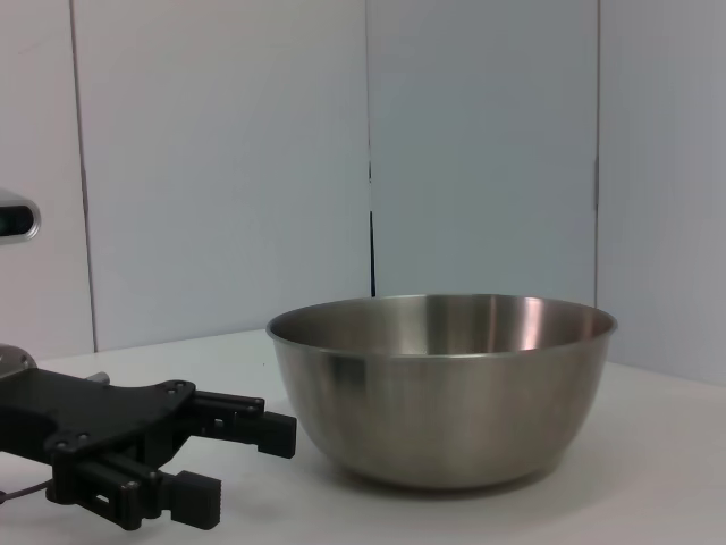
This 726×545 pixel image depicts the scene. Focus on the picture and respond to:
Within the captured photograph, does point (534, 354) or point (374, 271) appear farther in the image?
point (374, 271)

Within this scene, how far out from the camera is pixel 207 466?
44.2cm

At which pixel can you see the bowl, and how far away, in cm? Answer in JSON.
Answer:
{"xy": [442, 387], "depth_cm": 34.8}

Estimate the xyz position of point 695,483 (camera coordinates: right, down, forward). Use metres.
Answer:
(0.188, 0.121, 0.402)

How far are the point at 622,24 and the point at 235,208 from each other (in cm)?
49.4

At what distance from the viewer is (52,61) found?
0.744m

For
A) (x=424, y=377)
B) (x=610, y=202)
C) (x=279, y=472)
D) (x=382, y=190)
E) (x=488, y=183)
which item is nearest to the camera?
(x=424, y=377)

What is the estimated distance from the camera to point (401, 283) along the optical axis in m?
0.957

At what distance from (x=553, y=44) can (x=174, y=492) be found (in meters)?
0.585

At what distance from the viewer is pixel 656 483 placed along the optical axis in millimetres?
403

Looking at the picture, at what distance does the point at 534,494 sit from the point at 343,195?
2.102ft

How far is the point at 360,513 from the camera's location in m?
0.369

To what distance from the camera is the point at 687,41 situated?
1.912 feet

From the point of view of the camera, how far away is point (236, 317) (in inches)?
35.43

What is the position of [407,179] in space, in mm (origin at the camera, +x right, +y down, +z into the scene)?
(50, -126, 919)

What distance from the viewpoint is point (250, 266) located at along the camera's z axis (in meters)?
0.902

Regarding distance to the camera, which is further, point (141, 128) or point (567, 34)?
point (141, 128)

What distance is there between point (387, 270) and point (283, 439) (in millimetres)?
626
